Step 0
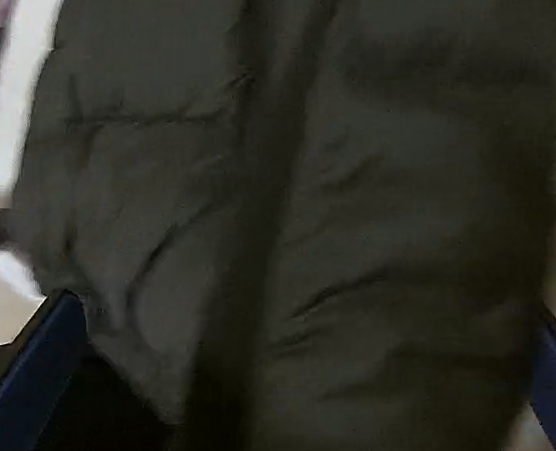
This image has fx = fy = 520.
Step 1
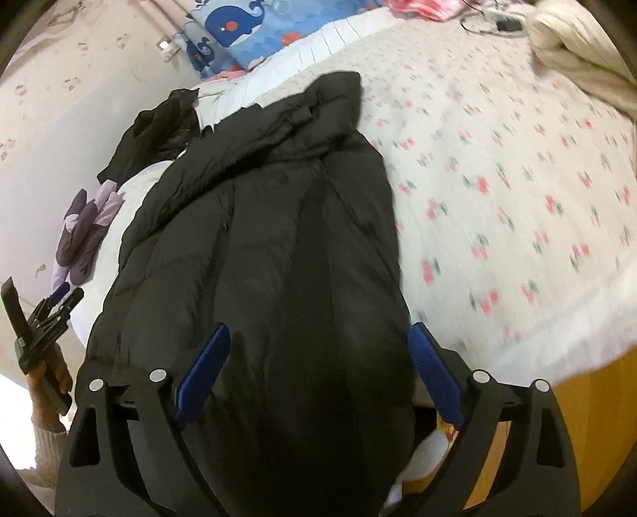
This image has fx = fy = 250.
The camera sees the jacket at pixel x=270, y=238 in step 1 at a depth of 186 mm.
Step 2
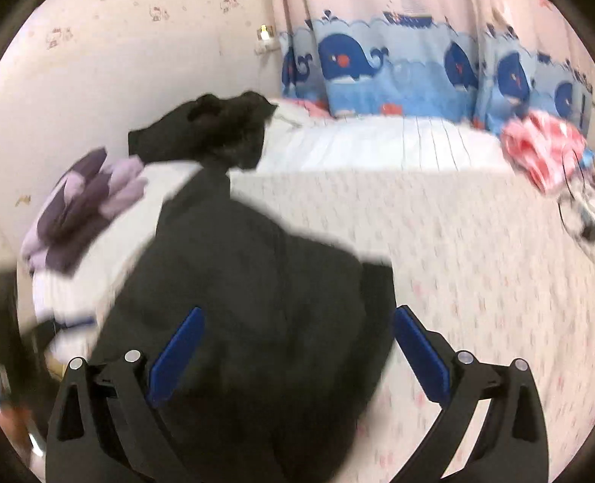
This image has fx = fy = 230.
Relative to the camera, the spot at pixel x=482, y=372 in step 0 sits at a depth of 96 mm.
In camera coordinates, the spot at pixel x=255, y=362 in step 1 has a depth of 132 mm.
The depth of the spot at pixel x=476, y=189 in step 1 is 151 mm.
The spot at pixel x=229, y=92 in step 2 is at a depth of 1128 mm.
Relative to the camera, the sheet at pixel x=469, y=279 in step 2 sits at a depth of 275 mm.
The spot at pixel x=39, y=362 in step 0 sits 95 mm from the camera.
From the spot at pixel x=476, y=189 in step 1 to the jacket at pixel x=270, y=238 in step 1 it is 163 mm.
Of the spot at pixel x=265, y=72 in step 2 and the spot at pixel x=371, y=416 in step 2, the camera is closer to the spot at pixel x=371, y=416 in step 2.
